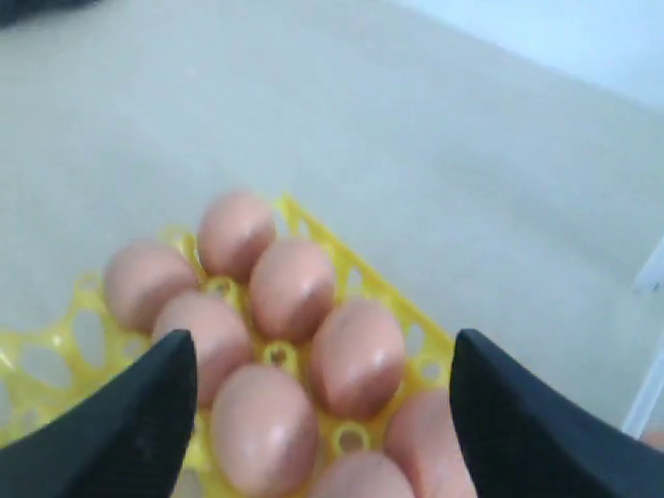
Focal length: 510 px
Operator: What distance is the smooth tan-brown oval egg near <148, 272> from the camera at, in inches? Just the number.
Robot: 9.4
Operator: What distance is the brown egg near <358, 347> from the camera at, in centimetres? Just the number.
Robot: 21.4
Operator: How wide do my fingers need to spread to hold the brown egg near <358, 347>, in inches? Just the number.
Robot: 1.6
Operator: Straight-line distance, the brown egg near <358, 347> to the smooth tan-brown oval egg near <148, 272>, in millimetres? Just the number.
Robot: 104
